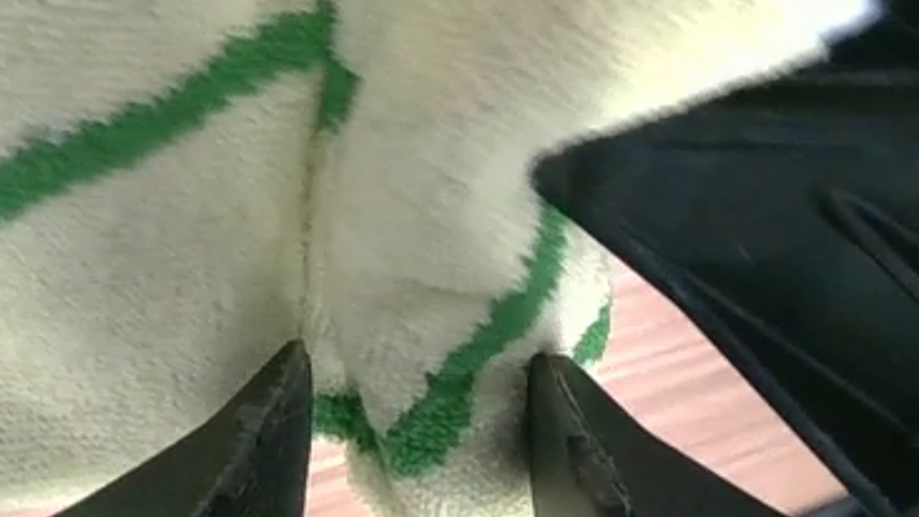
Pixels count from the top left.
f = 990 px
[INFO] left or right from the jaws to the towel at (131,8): Left.
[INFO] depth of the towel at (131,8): 10 cm.
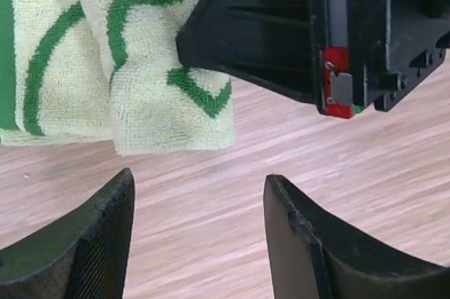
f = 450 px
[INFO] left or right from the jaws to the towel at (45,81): Left.
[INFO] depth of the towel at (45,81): 22 cm.
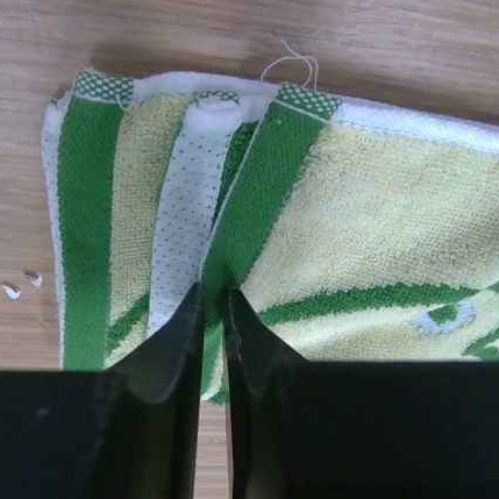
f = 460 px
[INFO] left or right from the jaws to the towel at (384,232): Right.
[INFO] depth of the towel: 14 cm.
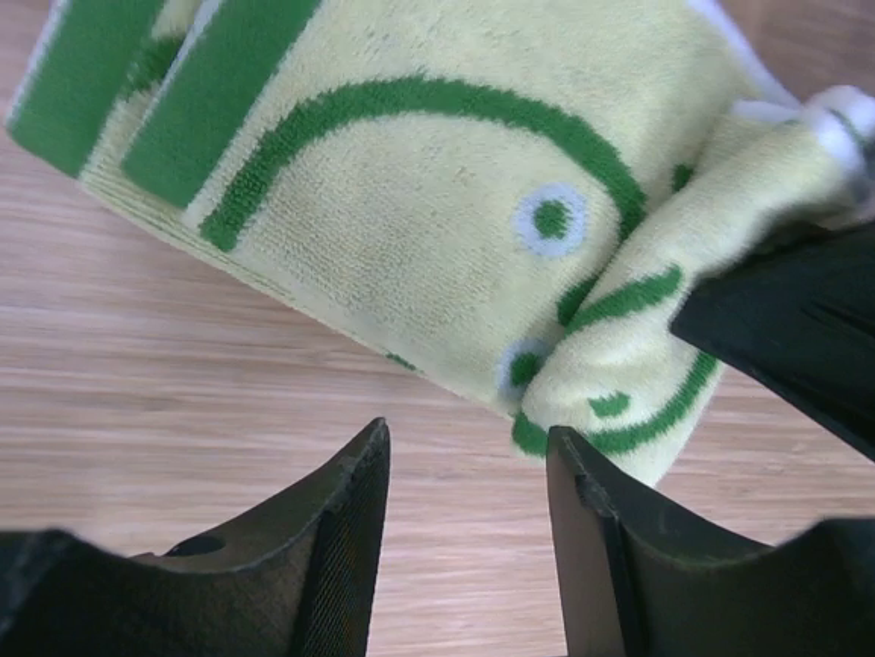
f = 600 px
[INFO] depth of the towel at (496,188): 15 cm.
